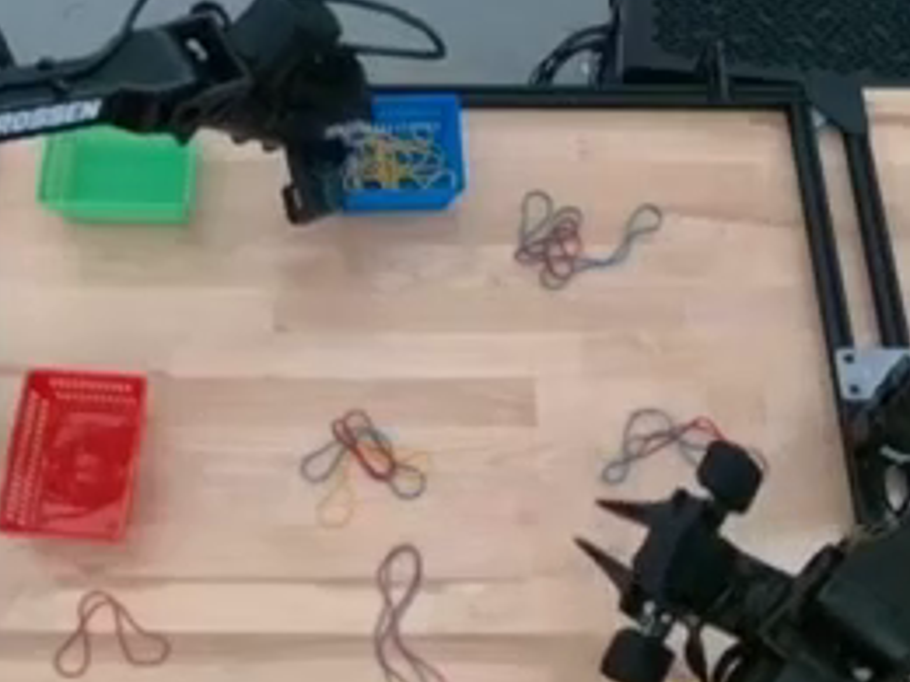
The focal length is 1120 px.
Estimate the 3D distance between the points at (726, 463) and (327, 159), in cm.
40.5
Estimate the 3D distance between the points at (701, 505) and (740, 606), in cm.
7.7
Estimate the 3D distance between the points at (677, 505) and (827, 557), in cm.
14.1
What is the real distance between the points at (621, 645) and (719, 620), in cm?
7.0
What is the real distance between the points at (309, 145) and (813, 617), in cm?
54.2
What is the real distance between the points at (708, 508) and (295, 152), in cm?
44.2
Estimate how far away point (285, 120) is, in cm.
91.1
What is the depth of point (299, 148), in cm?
96.3
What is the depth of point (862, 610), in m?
0.654
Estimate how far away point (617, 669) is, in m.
0.765
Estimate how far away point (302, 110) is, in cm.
92.0
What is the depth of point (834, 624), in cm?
66.2
